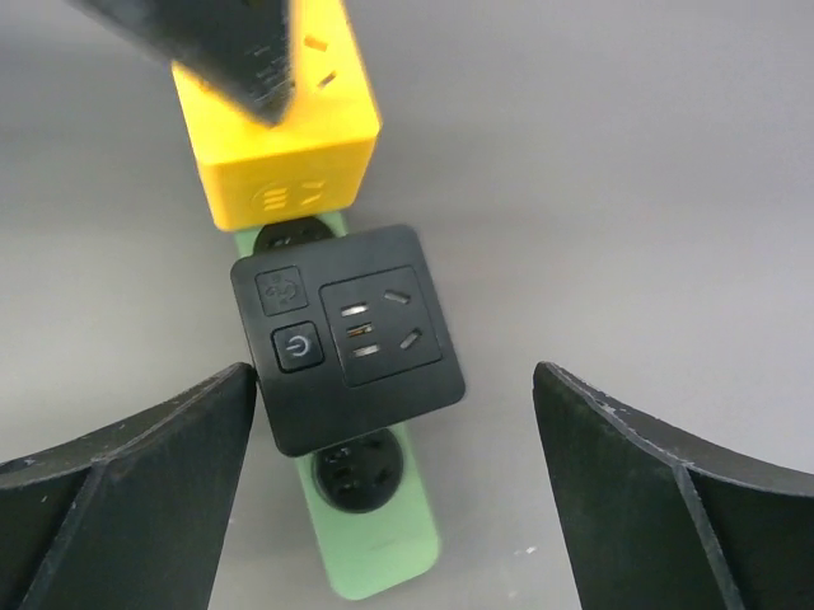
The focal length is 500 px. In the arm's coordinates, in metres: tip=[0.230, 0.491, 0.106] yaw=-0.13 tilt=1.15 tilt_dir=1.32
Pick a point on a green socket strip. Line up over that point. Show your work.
Green socket strip: pixel (377, 522)
Where the gripper would land: (394, 376)
Error right in the picture ≈ 0.015 m, ignoring height (the point only appears left of the landing spot because of the viewpoint)
Error up in the picture ≈ -0.053 m
Picture right, in the arm's axes = (cos(yaw), sin(yaw)) = (cos(-0.13), sin(-0.13)) = (0.992, -0.130)
Picture up, in the arm's axes = (-sin(yaw), cos(yaw)) = (0.130, 0.992)
Move = error right · picture right + error up · picture up = 0.015 · (0.992, -0.130) + (-0.053) · (0.130, 0.992) = (0.008, -0.055) m
New position = tip + move = (0.230, 0.491) + (0.008, -0.055) = (0.238, 0.436) m
Distance to move = √(0.008² + (-0.055)²) = 0.056 m
Lined up to begin with (within 0.02 m)? 0.056 ≥ 0.02, so no
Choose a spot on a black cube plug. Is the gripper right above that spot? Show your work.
Black cube plug: pixel (346, 337)
Where the gripper would land: (394, 376)
Error right in the picture ≈ -0.015 m
Error up in the picture ≈ 0.010 m
Picture right, in the arm's axes = (cos(yaw), sin(yaw)) = (cos(-0.13), sin(-0.13)) = (0.992, -0.130)
Picture up, in the arm's axes = (-sin(yaw), cos(yaw)) = (0.130, 0.992)
Move = error right · picture right + error up · picture up = -0.015 · (0.992, -0.130) + 0.010 · (0.130, 0.992) = (-0.014, 0.012) m
New position = tip + move = (0.230, 0.491) + (-0.014, 0.012) = (0.216, 0.503) m
Distance to move = √((-0.014)² + 0.012²) = 0.018 m
Lined up (within 0.02 m)? 0.018 < 0.02, so yes
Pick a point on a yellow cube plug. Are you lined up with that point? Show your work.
Yellow cube plug: pixel (280, 141)
Where the gripper would land: (394, 376)
Error right in the picture ≈ -0.038 m
Error up in the picture ≈ 0.071 m
Picture right, in the arm's axes = (cos(yaw), sin(yaw)) = (cos(-0.13), sin(-0.13)) = (0.992, -0.130)
Picture up, in the arm's axes = (-sin(yaw), cos(yaw)) = (0.130, 0.992)
Move = error right · picture right + error up · picture up = -0.038 · (0.992, -0.130) + 0.071 · (0.130, 0.992) = (-0.028, 0.075) m
New position = tip + move = (0.230, 0.491) + (-0.028, 0.075) = (0.202, 0.566) m
Distance to move = √((-0.028)² + 0.075²) = 0.080 m
Lined up (within 0.02 m)? 0.080 ≥ 0.02, so no
